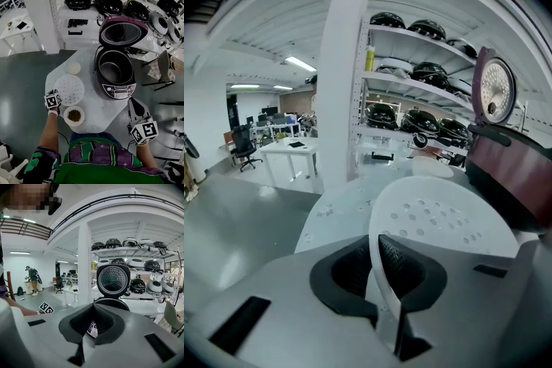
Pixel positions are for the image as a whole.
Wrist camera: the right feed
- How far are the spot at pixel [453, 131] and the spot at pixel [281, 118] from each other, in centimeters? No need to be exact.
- 542 cm
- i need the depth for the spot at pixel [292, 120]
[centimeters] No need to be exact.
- 350 cm
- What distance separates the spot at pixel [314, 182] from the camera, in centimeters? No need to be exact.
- 132 cm
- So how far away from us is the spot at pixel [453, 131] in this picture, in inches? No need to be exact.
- 33 in
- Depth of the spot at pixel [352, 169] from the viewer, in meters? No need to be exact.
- 1.02 m
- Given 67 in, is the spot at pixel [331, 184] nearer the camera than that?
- Yes
